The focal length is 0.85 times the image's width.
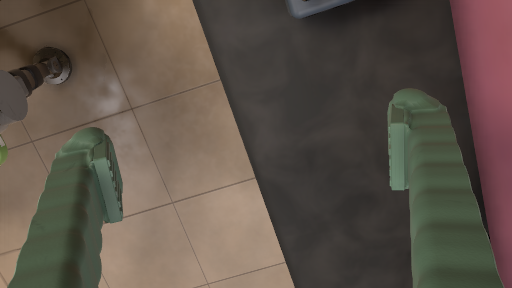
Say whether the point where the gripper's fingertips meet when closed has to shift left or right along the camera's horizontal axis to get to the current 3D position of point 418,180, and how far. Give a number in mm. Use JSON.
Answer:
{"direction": "right", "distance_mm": 55}

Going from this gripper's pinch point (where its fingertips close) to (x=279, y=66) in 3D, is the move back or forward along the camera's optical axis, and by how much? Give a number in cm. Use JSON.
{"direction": "forward", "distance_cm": 12.5}

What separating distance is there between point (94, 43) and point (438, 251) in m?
1.164

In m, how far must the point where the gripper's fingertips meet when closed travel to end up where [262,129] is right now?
0.143

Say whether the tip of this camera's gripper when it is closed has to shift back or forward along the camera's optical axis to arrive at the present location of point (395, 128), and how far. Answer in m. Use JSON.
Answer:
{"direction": "back", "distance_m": 0.045}

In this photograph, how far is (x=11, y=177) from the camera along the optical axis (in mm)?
1258

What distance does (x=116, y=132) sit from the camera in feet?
3.987

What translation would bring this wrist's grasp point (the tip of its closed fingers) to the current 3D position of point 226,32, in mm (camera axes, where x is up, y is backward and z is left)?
(89, -115, 21)

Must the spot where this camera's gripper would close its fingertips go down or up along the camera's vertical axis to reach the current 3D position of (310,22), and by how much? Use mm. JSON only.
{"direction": "up", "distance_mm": 96}

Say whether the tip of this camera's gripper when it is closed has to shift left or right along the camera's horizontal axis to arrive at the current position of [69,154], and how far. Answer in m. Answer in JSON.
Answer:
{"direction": "left", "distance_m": 0.086}

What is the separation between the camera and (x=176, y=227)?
4.318 ft

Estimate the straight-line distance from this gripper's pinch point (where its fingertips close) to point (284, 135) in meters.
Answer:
0.147

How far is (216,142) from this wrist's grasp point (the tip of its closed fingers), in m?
0.999

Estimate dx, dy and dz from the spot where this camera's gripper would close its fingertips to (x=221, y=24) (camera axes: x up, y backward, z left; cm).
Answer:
(9.4, -11.3, 2.5)

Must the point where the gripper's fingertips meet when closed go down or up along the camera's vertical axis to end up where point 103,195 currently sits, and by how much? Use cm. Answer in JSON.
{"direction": "down", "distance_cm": 2.3}

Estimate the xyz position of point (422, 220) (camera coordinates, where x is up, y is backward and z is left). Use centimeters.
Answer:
(-2.1, -12.0, -4.6)

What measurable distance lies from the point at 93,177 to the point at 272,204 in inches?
9.09

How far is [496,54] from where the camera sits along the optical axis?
0.291m

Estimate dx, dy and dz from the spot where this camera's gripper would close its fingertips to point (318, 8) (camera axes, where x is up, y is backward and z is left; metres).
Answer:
(0.097, -0.080, -0.047)

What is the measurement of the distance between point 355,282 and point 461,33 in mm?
246
